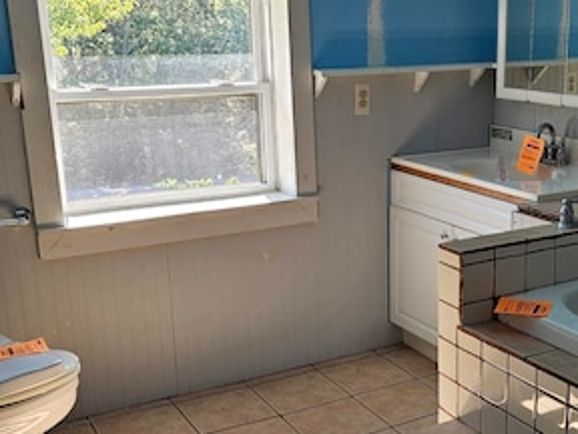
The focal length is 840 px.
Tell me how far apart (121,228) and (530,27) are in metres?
1.77

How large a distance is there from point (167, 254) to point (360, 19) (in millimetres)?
1194

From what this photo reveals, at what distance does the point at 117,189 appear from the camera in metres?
3.25

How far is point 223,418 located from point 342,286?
0.79 meters

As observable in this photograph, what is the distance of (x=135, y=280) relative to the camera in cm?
325

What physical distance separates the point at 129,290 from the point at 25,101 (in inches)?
30.2

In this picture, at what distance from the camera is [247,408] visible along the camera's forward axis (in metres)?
3.25

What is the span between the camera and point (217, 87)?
10.8ft

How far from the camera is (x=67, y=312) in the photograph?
3168 mm

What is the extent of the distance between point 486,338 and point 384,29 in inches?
67.2

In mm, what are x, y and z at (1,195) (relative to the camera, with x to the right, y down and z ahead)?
(-942, -66, 2991)

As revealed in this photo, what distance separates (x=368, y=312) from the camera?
3.71 m

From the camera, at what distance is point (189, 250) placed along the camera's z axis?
3311 millimetres

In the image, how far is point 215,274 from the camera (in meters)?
3.38

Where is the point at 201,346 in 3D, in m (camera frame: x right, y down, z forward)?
(-0.34, 0.51, 3.41)

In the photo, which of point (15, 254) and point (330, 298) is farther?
point (330, 298)

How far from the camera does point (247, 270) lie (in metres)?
3.43

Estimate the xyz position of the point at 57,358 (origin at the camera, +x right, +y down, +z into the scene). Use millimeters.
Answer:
(-673, 420, 2609)

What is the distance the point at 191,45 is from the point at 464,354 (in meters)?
1.67
